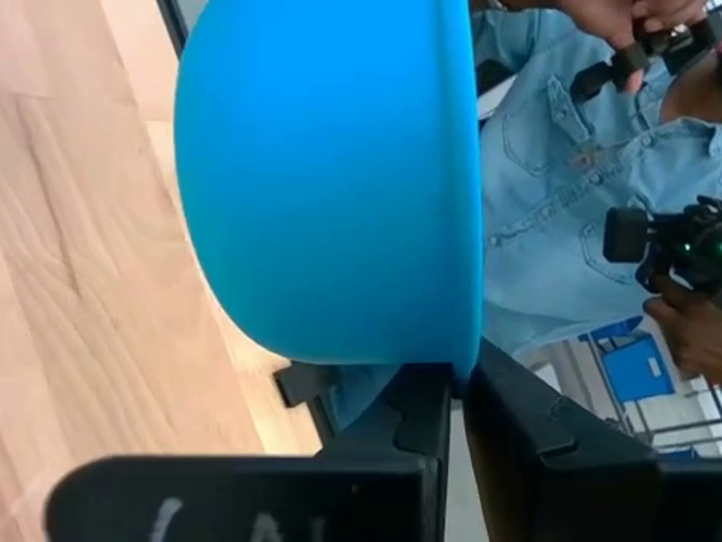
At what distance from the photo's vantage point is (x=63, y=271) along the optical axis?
9.97 inches

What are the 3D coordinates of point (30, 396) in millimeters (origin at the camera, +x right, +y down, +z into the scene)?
(-143, 55, 224)

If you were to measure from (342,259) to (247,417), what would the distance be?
24.6 cm

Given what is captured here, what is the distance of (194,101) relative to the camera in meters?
0.08

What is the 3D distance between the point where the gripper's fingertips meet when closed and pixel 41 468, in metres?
0.20

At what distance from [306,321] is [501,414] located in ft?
0.12

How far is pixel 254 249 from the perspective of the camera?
8.2 cm

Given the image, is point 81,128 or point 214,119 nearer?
point 214,119

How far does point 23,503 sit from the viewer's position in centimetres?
20.8

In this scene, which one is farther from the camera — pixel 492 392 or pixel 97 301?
pixel 97 301

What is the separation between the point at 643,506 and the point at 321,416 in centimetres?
31.7

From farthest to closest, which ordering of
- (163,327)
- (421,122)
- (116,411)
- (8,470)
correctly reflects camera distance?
(163,327) → (116,411) → (8,470) → (421,122)

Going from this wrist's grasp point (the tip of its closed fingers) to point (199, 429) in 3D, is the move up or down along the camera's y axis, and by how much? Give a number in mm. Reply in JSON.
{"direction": "down", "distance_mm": 67}

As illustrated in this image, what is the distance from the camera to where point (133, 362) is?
262mm

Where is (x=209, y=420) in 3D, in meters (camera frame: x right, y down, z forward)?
(-0.084, 0.084, 0.280)

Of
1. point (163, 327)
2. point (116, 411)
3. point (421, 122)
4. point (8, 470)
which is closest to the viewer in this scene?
point (421, 122)

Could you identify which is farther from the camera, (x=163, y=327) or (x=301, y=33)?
(x=163, y=327)

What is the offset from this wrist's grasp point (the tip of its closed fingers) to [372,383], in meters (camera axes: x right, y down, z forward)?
(-0.012, 0.058, 0.233)

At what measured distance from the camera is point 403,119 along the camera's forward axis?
2.75 inches

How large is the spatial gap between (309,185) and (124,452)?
0.725 feet

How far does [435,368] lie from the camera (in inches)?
3.35

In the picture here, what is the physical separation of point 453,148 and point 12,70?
29.5 cm

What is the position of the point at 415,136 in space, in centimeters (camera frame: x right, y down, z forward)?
(0.8, -1.9, 7.0)

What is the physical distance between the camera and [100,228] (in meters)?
0.28

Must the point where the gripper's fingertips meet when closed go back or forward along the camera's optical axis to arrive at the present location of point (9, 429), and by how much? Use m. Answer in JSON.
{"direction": "forward", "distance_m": 0.106}

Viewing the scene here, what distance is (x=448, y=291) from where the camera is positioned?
78 mm

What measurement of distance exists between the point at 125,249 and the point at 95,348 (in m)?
0.06
